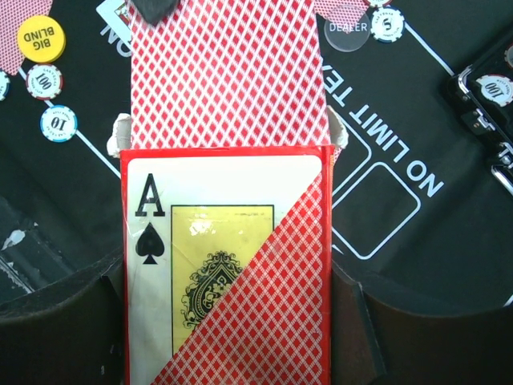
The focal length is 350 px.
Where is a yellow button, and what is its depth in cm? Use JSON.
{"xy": [40, 38], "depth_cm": 37.3}
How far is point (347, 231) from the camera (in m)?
0.385
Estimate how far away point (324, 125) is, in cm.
10.5
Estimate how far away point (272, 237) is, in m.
0.102
